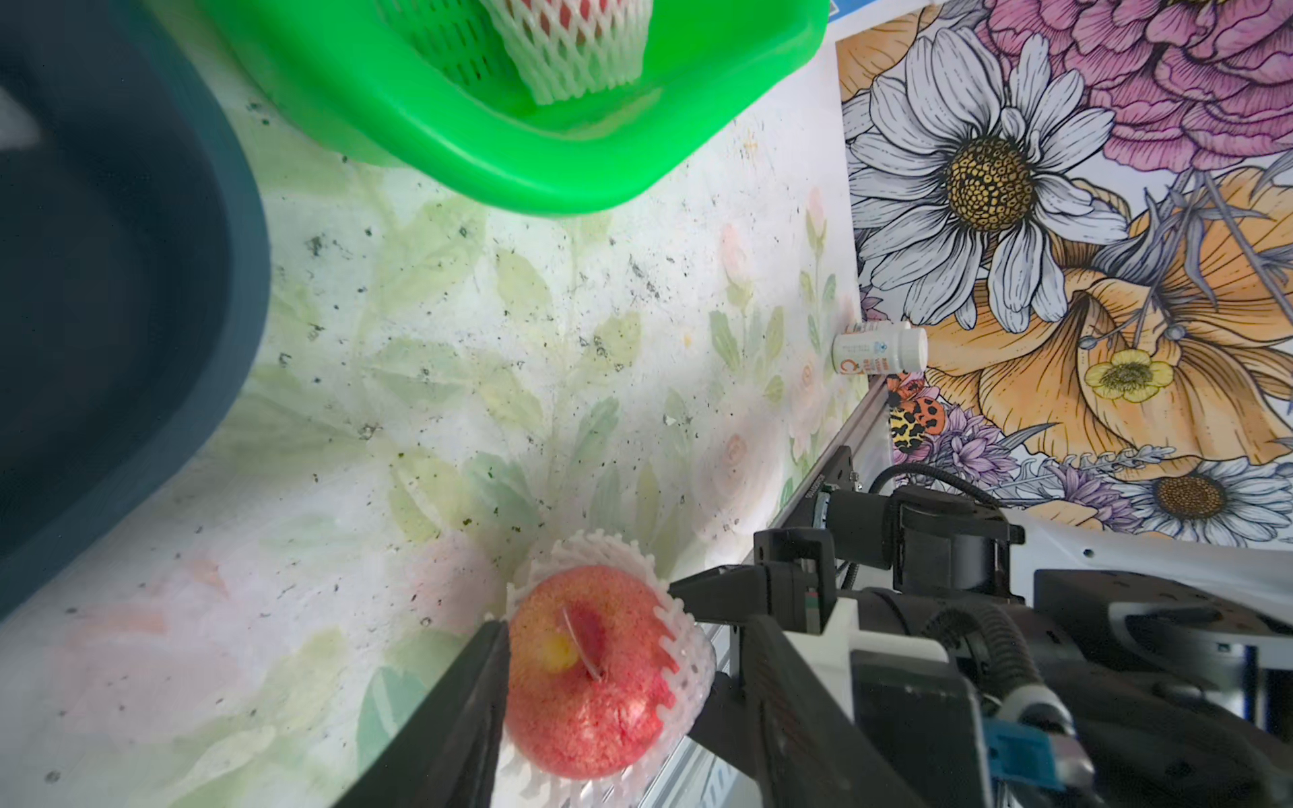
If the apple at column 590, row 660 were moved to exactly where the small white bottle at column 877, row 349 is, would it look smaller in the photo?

Yes.

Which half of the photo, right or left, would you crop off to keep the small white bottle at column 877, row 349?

Left.

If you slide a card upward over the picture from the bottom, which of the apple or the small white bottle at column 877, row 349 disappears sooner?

The apple.

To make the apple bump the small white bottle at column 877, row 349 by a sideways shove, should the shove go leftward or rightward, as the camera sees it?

Rightward.

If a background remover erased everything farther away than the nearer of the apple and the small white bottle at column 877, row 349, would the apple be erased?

No.

